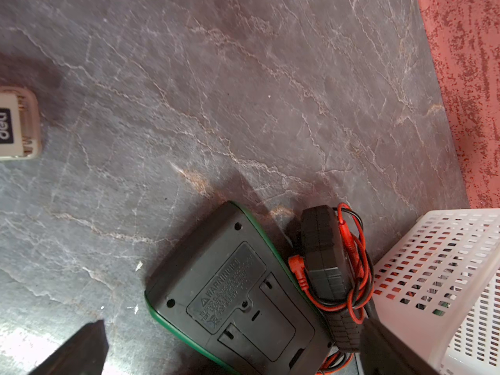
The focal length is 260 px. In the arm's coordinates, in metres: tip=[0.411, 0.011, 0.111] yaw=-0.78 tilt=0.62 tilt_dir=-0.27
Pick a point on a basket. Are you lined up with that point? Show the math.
Basket: at (458, 275)
Spot straight below the gripper: (155, 241)
Gap right in the image ≈ 0.252 m
Gap up in the image ≈ -0.056 m
Image right, in the arm's axes = (cos(yaw), sin(yaw)) = (cos(-0.78), sin(-0.78)) = (0.711, -0.703)
Image up, in the arm's axes = (-sin(yaw), cos(yaw)) = (0.703, 0.711)
Move = gap right · image right + gap up · image up = 0.252 · (0.711, -0.703) + (-0.056) · (0.703, 0.711) = (0.140, -0.217) m
New position = tip + move = (0.411, 0.011) + (0.140, -0.217) = (0.551, -0.206) m
Length of the move = √(0.140² + (-0.217)²) = 0.258 m
Lined up (within 0.02 m)? 0.258 ≥ 0.02, so no
